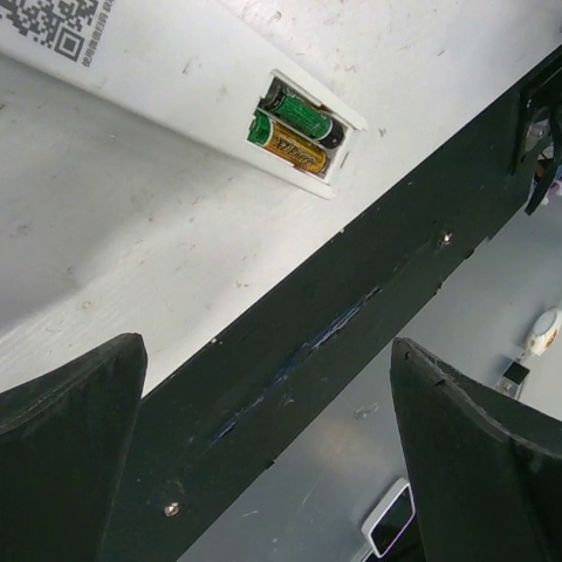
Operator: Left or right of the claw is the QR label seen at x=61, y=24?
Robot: left
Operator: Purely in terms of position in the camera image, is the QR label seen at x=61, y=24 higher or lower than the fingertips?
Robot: higher
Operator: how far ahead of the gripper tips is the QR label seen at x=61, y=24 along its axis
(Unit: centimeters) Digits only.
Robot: 3
